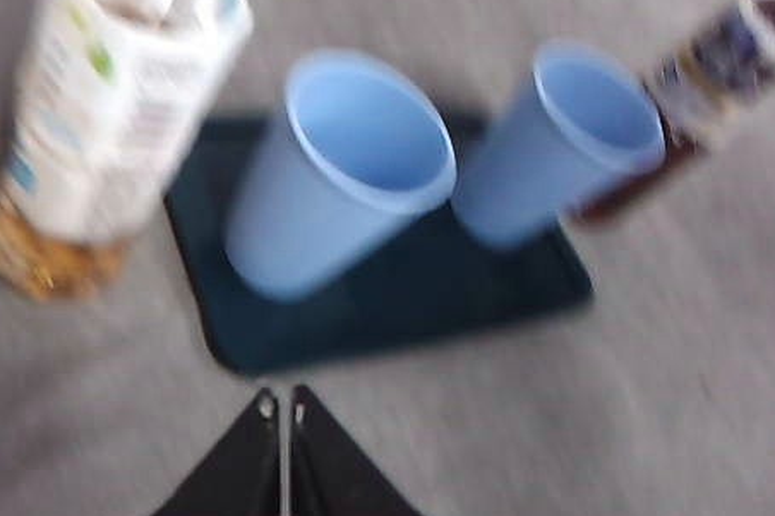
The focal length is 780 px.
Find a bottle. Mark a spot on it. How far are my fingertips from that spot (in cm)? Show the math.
Where the fingertips would meet: at (292, 411), depth ≈ 12.3 cm
Bottle: at (141, 24), depth ≈ 23.1 cm
Ahead = object depth - fingertip depth = 23.1 - 12.3 = 10.8 cm
Right of the fingertips ≈ -4.4 cm
Down from the fingertips ≈ -8.9 cm
Straight-line distance = √(ahead² + right² + down²) = √(10.8² + (-4.4)² + (-8.9)²) = 14.7 cm
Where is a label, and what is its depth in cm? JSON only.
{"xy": [114, 93], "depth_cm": 24.7}
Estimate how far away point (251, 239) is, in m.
0.377
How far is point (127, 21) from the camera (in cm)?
22.9
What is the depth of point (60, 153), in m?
0.276
